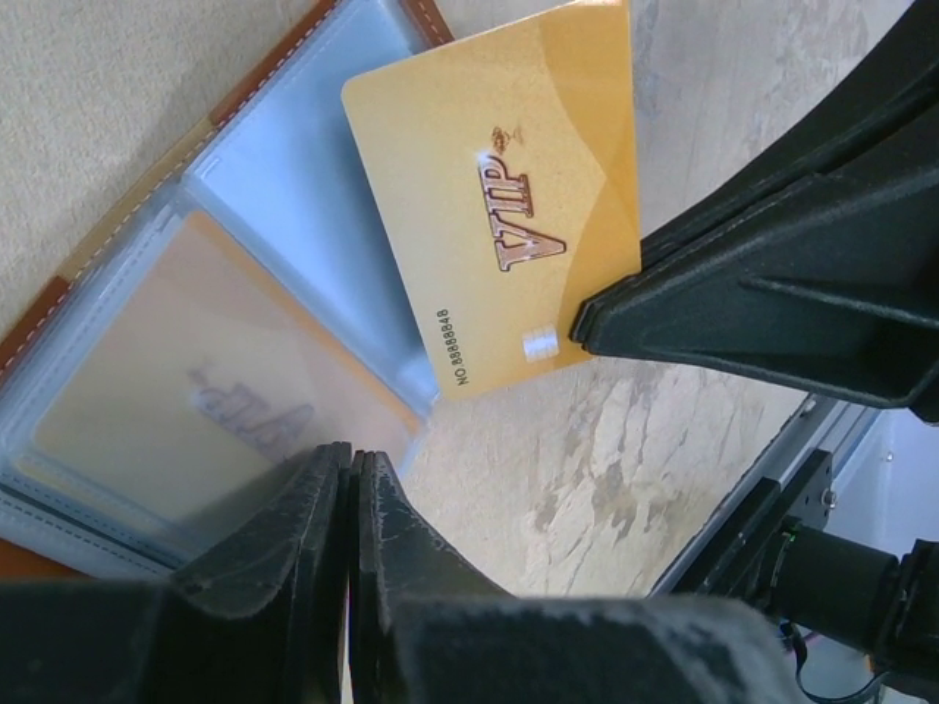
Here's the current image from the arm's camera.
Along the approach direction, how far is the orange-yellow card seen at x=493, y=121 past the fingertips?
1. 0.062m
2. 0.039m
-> 2
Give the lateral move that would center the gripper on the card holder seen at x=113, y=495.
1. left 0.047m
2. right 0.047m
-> 1
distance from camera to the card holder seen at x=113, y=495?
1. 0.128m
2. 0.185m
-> 1
